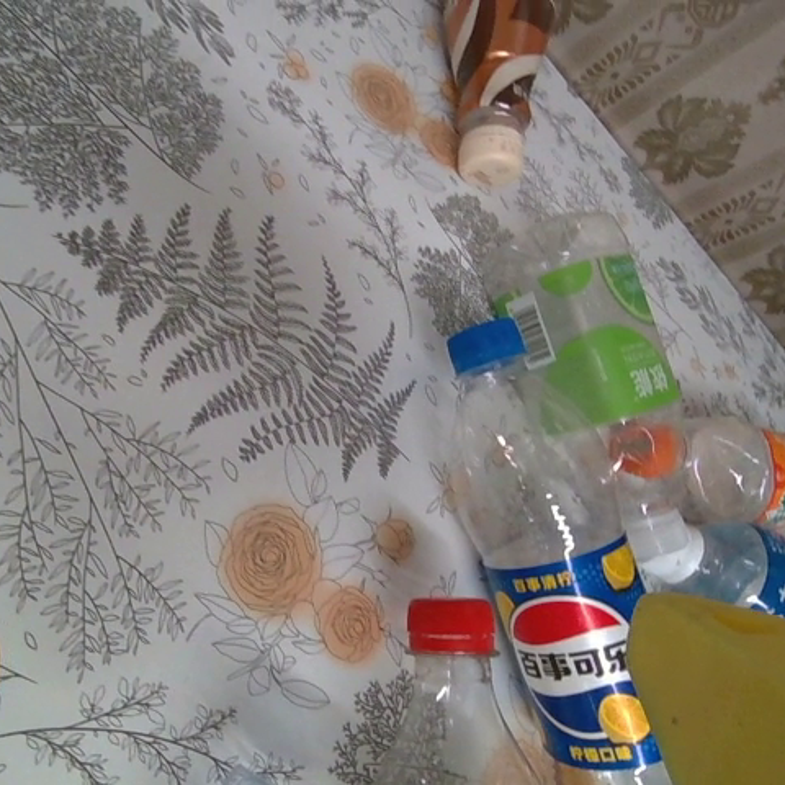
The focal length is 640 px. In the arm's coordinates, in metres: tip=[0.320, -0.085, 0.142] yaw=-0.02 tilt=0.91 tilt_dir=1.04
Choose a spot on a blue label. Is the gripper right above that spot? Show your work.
Blue label: pixel (566, 612)
Going straight down, the gripper lands at: (93, 611)
Offset right in the image: about 0.158 m
Offset up in the image: about -0.004 m
Image right, in the arm's axes = (cos(yaw), sin(yaw)) = (cos(-0.02), sin(-0.02)) = (1.000, -0.020)
Image up, in the arm's axes = (-sin(yaw), cos(yaw)) = (0.020, 1.000)
Move = offset right * image right + offset up * image up = 0.158 * (1.000, -0.020) + (-0.004) * (0.020, 1.000) = (0.158, -0.007) m
New position = tip + move = (0.320, -0.085) + (0.158, -0.007) = (0.478, -0.092) m
Distance to move = sqrt(0.158^2 + (-0.007)^2) = 0.158 m
Lined up (within 0.02 m)? 0.158 >= 0.02, so no
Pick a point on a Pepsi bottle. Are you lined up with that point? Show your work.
Pepsi bottle: pixel (533, 494)
Going straight down, the gripper lands at: (93, 611)
Offset right in the image: about 0.150 m
Offset up in the image: about 0.040 m
Image right, in the arm's axes = (cos(yaw), sin(yaw)) = (cos(-0.02), sin(-0.02)) = (1.000, -0.020)
Image up, in the arm's axes = (-sin(yaw), cos(yaw)) = (0.020, 1.000)
Move = offset right * image right + offset up * image up = 0.150 * (1.000, -0.020) + 0.040 * (0.020, 1.000) = (0.151, 0.037) m
New position = tip + move = (0.320, -0.085) + (0.151, 0.037) = (0.471, -0.048) m
Distance to move = sqrt(0.151^2 + 0.037^2) = 0.155 m
Lined up (within 0.02 m)? 0.155 >= 0.02, so no
